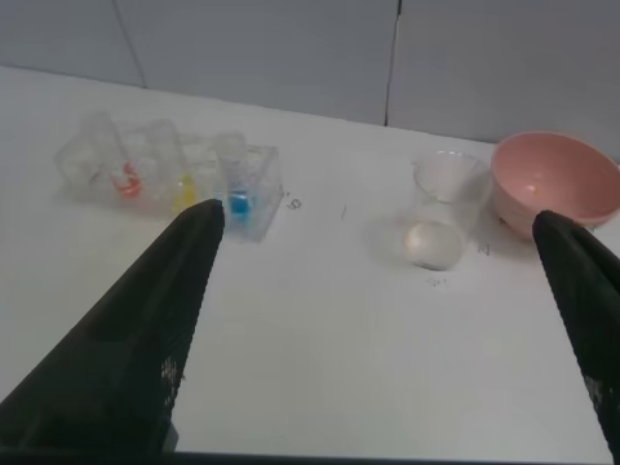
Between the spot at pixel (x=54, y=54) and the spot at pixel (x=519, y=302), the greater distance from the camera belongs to the spot at pixel (x=54, y=54).
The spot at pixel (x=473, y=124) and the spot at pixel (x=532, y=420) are 39.7 cm apart.
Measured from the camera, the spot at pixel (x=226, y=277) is 46.1 cm away.
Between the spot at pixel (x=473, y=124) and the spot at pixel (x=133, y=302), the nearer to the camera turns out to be the spot at pixel (x=133, y=302).
